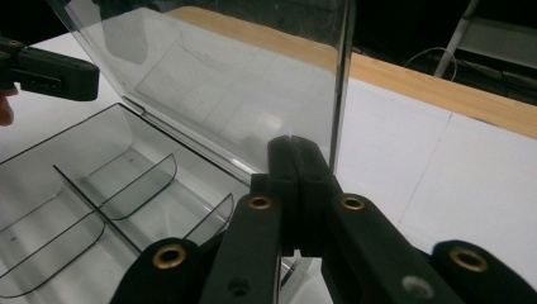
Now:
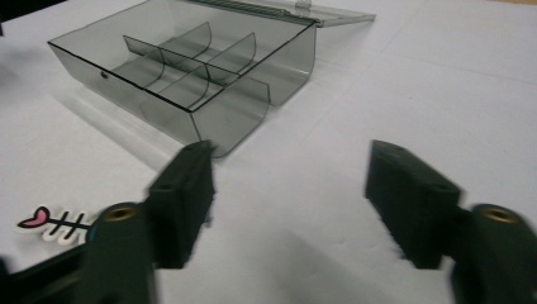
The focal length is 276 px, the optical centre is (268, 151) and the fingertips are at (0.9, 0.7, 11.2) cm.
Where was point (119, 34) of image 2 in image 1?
[48, 164]
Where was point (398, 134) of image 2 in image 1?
out of view
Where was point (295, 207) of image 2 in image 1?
out of view
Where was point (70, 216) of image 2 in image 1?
out of view
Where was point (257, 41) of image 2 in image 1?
[235, 204]
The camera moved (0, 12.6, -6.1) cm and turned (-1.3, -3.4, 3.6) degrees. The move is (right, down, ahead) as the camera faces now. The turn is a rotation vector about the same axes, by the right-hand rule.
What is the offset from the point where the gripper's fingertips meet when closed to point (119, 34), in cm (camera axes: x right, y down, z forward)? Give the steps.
Match in image 1: (48, 164)
Lens distortion: small
Without the rotation = (48, 164) rotated by (1.3, 3.4, -3.6) degrees = (75, 170)
Shift in y = 170 - 34 = 136 px
Pixels from centre = 170 - 151 = 19 px
Depth = (focal length · move down - pixels from centre · move ahead) / shift = (276 · 12.6 - 19 · (-6.1)) / 136 = (3477.6 - (-115.9)) / 136 = 3593.5 / 136 = 26.4 cm
Right of the camera = (x - centre x) · depth / focal length = (119 - 268) · 26.4 / 276 = -14.3 cm
Down from the camera = (y - centre y) · depth / focal length = (34 - 151) · 26.4 / 276 = -11.2 cm
From the fingertips = (right, down, depth) - fingertips = (-14.3, -11.2, 26.4) - (0.9, 0.7, 11.2) = (-15.2, -11.9, 15.2) cm
Between the fingers? no
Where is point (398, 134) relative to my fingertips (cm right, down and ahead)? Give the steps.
Match in image 1: out of view, so can't triangulate
Estimated depth ≈ 17.4 cm
Right of the camera = (x - centre x) · depth / focal length = (398 - 268) · 17.4 / 276 = 8.2 cm
Down from the camera = (y - centre y) · depth / focal length = (134 - 151) · 17.4 / 276 = -1.1 cm
From the fingertips = (right, down, depth) - fingertips = (8.2, -1.1, 17.4) - (0.9, 0.7, 11.2) = (7.3, -1.8, 6.2) cm
Between the fingers? no
